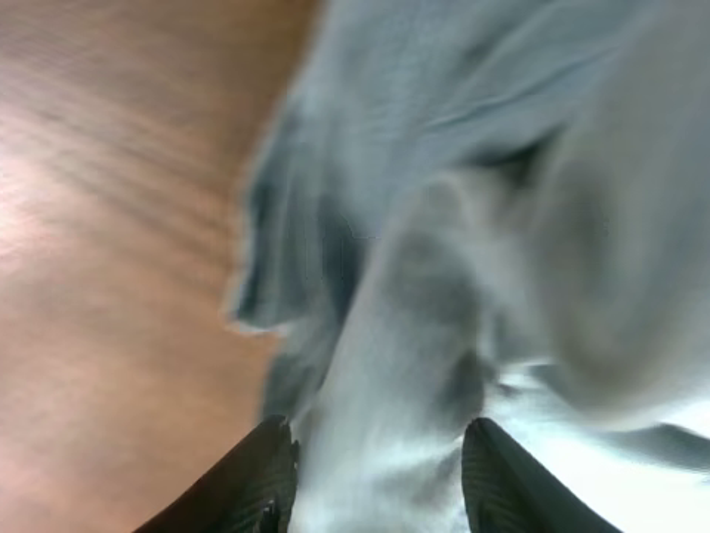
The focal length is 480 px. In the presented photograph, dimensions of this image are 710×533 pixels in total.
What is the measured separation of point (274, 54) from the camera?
0.133 metres

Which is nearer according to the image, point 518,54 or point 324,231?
point 518,54

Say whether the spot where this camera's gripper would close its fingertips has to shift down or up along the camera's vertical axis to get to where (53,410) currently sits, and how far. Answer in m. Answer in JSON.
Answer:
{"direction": "down", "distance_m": 0.029}

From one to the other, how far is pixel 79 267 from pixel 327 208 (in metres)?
0.099

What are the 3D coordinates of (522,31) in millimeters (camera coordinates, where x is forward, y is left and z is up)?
(115, -41, 58)

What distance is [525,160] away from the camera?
12.5 centimetres

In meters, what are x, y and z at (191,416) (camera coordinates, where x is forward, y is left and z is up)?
(0.201, 0.067, -0.062)

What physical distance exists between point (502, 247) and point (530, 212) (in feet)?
0.039

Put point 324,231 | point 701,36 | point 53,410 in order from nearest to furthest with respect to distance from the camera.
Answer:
point 701,36, point 324,231, point 53,410

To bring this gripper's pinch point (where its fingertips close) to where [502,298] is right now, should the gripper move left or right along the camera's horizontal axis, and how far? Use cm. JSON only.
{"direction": "right", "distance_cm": 3.6}

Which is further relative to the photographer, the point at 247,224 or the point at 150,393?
the point at 150,393

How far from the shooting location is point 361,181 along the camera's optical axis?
0.140 meters

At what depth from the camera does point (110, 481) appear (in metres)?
0.231

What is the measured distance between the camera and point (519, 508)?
6.3 cm

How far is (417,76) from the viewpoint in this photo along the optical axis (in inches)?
4.89

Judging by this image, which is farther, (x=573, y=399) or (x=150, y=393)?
(x=150, y=393)

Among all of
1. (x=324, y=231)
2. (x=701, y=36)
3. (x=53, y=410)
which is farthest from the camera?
(x=53, y=410)

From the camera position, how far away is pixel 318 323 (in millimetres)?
163

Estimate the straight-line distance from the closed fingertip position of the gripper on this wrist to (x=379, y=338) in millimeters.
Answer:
44

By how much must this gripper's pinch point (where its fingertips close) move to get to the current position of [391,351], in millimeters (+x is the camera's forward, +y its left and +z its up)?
(41, -6, 11)

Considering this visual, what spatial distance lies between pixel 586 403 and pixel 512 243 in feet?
0.165

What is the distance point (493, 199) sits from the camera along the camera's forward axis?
0.127m

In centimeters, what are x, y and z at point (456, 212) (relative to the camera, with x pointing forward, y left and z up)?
(12.9, -2.8, 1.5)

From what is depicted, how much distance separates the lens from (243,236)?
16.0cm

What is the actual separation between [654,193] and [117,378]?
0.201 metres

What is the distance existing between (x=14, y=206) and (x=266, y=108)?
101 mm

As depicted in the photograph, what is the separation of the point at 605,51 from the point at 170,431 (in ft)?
0.684
